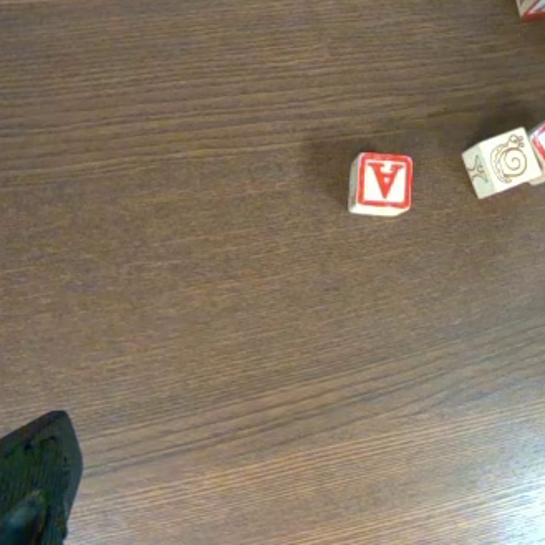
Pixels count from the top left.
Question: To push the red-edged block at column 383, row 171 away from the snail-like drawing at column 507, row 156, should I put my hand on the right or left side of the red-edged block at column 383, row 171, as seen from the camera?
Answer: Right.

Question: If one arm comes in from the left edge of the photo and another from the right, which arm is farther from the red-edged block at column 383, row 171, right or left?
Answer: Left.

